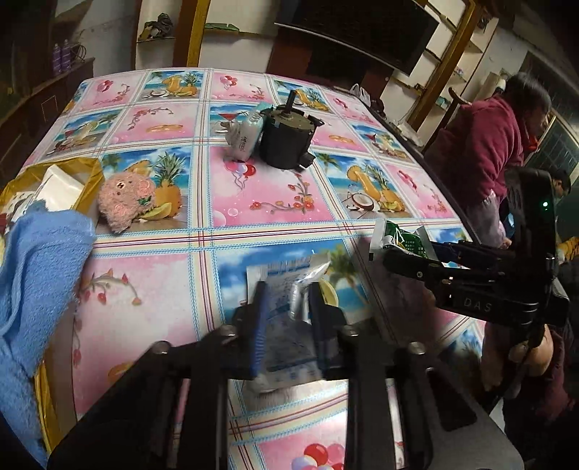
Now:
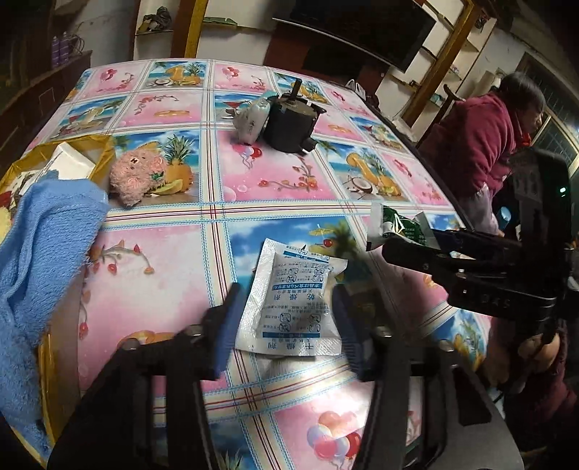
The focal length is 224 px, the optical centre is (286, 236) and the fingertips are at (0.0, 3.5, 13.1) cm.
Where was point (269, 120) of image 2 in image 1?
[263, 134]
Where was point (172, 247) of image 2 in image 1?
[160, 277]
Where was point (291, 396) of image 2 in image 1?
[277, 429]
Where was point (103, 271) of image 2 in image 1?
[94, 300]
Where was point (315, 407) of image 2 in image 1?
[300, 440]
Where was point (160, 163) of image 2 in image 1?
[147, 187]
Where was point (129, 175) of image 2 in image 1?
[115, 201]
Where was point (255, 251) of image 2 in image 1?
[244, 281]
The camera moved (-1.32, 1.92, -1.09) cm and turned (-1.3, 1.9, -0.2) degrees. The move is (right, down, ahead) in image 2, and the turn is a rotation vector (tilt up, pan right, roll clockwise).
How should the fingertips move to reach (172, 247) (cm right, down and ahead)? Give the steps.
Same point in image 1: (160, 277)
Lens distortion: too large to triangulate
Estimated depth ≈ 15.4 cm
Right of the camera ≈ -8.7 cm
Down from the camera ≈ 0.8 cm
From the fingertips = (right, down, depth) - fingertips = (-8.7, 0.8, 15.4) - (0.0, 3.5, 13.1) = (-8.7, -2.7, 2.3) cm
Between the fingers? no
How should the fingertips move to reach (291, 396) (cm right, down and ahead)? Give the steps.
Same point in image 1: (277, 429)
Lens distortion: too large to triangulate
Estimated depth ≈ 11.8 cm
Right of the camera ≈ 0.3 cm
Down from the camera ≈ 10.4 cm
From the fingertips = (right, down, depth) - fingertips = (0.3, 10.4, 11.8) - (0.0, 3.5, 13.1) = (0.3, 6.9, -1.3) cm
Between the fingers? no
